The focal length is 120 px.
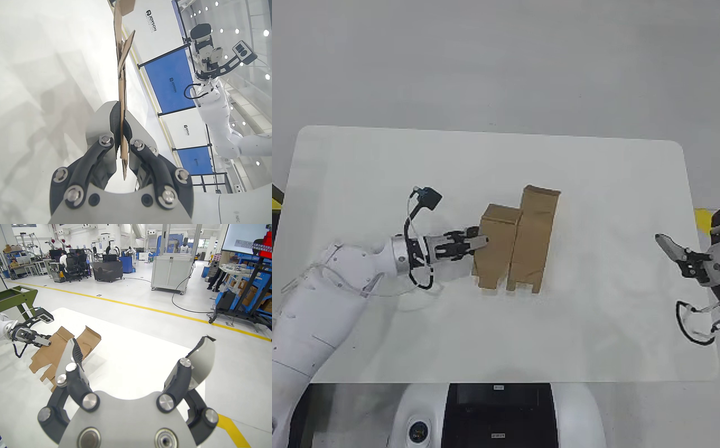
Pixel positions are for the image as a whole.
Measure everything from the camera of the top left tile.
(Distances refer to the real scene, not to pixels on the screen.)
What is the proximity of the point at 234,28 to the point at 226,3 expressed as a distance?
1007 millimetres

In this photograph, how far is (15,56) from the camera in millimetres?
129

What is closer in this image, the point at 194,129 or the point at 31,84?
the point at 31,84

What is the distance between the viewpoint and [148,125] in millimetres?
2650

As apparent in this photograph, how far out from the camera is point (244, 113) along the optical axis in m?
5.450

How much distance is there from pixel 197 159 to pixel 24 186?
15.208 feet

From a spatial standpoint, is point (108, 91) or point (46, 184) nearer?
point (46, 184)

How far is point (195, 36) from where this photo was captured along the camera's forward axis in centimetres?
38.9

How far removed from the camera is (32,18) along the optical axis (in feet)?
0.520

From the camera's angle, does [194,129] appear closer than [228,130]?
No

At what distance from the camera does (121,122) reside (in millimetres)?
120

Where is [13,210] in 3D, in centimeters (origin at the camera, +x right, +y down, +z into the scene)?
(-11.8, 9.7, 9.7)

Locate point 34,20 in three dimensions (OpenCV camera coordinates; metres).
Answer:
(-0.153, -0.140, 0.161)

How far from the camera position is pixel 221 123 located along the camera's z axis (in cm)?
54.0

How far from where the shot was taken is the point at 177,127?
3.648 meters

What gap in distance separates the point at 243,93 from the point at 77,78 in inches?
293.17

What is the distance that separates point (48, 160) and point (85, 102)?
0.405ft
